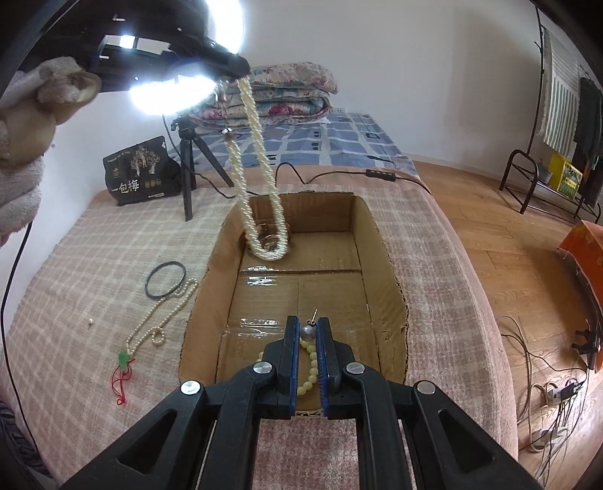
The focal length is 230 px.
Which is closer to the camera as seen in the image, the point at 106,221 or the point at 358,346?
the point at 358,346

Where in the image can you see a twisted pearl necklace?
(260, 196)

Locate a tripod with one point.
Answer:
(187,177)

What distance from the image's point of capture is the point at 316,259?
295 mm

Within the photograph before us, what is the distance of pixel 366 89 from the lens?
1155mm

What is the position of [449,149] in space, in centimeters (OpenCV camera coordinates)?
(108.9, -83.9, 132.4)

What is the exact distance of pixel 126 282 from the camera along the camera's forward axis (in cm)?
28.6

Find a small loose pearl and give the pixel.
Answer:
[91, 321]

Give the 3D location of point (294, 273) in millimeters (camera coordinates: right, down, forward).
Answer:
(-10, 14, 282)

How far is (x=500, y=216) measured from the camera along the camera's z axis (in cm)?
96.6

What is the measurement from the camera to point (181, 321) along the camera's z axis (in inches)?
9.44

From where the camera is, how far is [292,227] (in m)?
0.333

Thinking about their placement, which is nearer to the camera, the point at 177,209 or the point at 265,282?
the point at 265,282

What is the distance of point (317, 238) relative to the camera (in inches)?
12.78

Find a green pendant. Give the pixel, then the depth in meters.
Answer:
(123, 359), 0.197 meters

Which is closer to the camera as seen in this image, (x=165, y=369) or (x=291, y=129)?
(x=165, y=369)

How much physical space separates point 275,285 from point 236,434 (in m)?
0.227

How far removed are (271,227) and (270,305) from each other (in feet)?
0.401

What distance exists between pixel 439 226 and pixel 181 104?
0.488 m

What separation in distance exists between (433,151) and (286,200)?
161.6 centimetres

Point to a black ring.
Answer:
[166, 281]

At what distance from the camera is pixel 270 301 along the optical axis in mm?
255

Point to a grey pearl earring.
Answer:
[306, 333]
